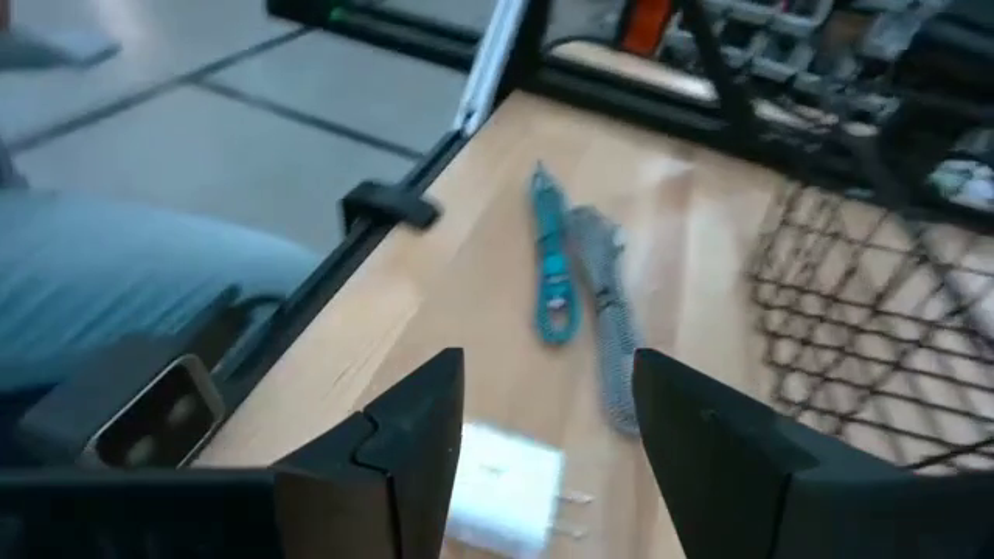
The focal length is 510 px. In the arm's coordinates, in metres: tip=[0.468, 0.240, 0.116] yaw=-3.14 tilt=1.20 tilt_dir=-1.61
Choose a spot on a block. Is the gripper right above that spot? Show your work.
Block: pixel (505, 485)
Going straight down, the gripper lands at: (494, 543)
Offset right in the picture ≈ 0.002 m
Offset up in the picture ≈ 0.018 m
Picture right, in the arm's axes = (cos(yaw), sin(yaw)) = (cos(-3.14), sin(-3.14)) = (-1.000, -0.002)
Picture up, in the arm's axes = (-sin(yaw), cos(yaw)) = (0.002, -1.000)
Move = offset right × picture right + offset up × picture up = 0.002 × (-1.000, -0.002) + 0.018 × (0.002, -1.000) = (-0.002, -0.018) m
Goal = tip + move = (0.468, 0.240) + (-0.002, -0.018) = (0.466, 0.222) m
Length of the move = √((-0.002)² + (-0.018)²) = 0.018 m
Lined up (within 0.02 m)? 0.018 < 0.02, so yes
